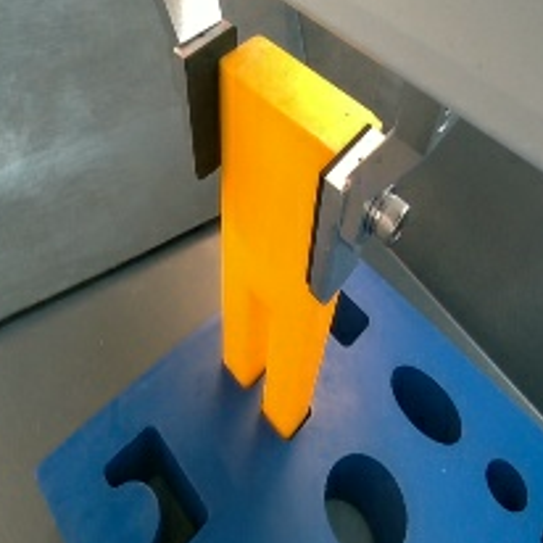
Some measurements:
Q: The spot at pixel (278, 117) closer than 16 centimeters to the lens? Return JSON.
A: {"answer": true}
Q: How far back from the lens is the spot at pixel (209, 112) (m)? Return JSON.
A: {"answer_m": 0.142}
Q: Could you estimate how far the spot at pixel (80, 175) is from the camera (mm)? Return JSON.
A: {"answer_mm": 315}
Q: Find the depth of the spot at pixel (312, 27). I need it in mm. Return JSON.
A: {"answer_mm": 419}
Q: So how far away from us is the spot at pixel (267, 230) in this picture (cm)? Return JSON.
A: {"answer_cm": 15.4}
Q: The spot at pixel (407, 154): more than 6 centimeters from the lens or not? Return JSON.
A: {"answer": true}
